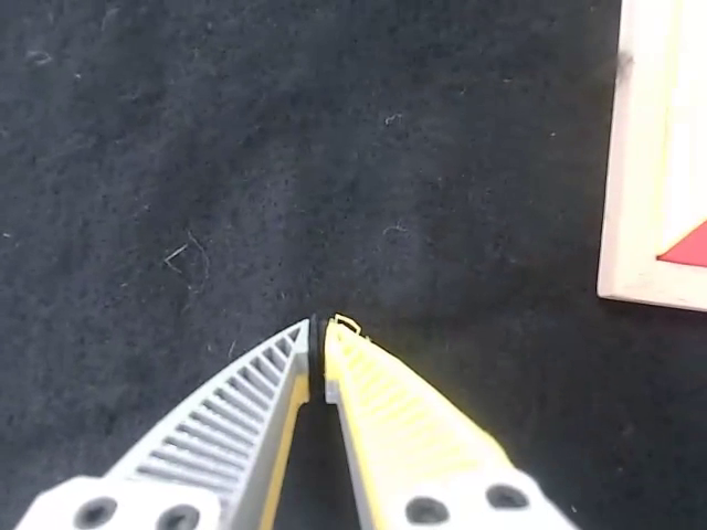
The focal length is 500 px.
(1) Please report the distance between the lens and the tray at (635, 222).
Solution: About 12.5 centimeters
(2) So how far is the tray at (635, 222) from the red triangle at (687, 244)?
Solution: About 1.4 centimeters
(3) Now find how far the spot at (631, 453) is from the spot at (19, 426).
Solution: About 15.4 centimeters
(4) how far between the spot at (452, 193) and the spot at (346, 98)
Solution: About 3.7 centimeters
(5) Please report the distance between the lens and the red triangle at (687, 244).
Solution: About 12.4 centimeters
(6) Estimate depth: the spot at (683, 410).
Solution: About 12.5 centimeters
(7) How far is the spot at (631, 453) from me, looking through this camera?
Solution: About 12.4 centimeters
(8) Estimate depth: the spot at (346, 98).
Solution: About 13.0 centimeters
